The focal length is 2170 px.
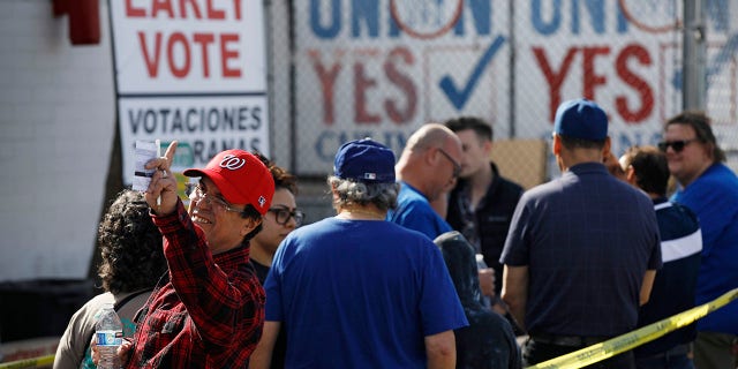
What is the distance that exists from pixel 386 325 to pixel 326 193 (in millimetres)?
1787

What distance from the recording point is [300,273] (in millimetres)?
7455

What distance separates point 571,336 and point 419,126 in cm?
1173

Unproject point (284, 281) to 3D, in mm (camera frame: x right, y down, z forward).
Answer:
(-295, 339, 7551)

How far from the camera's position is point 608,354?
30.6 ft

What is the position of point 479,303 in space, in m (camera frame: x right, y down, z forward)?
(0.41, 0.45, 8.16)

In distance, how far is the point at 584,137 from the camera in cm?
968

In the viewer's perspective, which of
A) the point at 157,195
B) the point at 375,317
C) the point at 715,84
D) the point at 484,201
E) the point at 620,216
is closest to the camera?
the point at 157,195

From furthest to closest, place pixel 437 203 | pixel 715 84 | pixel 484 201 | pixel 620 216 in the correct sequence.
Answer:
1. pixel 715 84
2. pixel 484 201
3. pixel 437 203
4. pixel 620 216

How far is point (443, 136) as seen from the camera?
1024cm

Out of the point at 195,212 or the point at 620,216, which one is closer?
the point at 195,212

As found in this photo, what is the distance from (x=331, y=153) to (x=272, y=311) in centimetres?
1383

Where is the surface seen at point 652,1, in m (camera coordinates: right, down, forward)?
(2.72, -1.76, 20.89)

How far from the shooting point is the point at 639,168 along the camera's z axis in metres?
10.8

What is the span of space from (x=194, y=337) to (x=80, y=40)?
425 inches

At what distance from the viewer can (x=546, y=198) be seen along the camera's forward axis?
9470mm

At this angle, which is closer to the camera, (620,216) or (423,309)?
(423,309)

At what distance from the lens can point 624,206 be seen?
9424 mm

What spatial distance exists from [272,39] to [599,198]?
12.2 m

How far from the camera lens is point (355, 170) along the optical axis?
767cm

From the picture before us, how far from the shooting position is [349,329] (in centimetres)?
739

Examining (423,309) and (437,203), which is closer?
(423,309)

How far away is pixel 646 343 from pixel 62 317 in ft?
24.7
